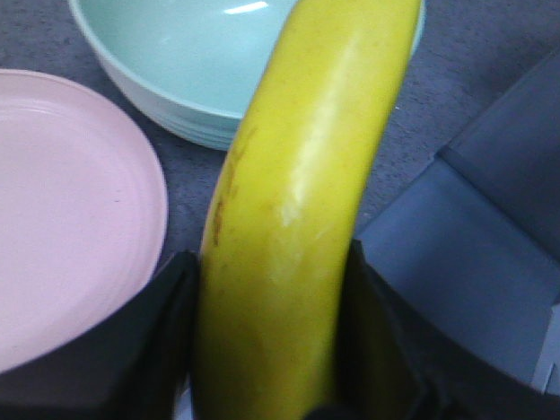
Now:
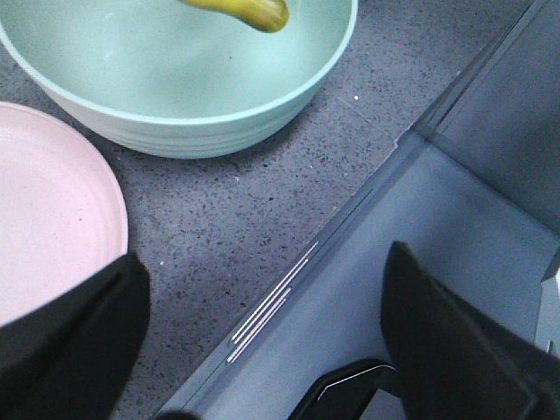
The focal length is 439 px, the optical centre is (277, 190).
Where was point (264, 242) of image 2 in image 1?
hidden
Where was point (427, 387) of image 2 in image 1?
on the gripper
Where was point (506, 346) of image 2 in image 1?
on the gripper
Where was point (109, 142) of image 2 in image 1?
[155, 125]
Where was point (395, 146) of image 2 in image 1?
[431, 160]
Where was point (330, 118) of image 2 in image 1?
hidden
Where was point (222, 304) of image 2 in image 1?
hidden
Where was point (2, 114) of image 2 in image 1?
[51, 89]
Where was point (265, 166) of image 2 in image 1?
hidden
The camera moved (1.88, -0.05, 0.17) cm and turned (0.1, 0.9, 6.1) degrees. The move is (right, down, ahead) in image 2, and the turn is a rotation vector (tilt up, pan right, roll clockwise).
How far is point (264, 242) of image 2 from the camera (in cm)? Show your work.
In image 1: hidden, so can't triangulate
Depth ≈ 28.0 cm
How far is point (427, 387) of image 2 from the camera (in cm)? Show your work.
In image 1: it moves with the camera, so can't triangulate
Depth ≈ 9.3 cm
